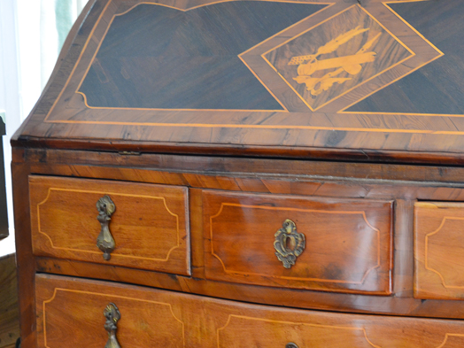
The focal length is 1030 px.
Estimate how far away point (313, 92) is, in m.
1.45
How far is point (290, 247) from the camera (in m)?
1.40
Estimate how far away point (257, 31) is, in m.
1.54
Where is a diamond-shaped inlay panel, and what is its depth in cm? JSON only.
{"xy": [337, 57], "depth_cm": 147.2}
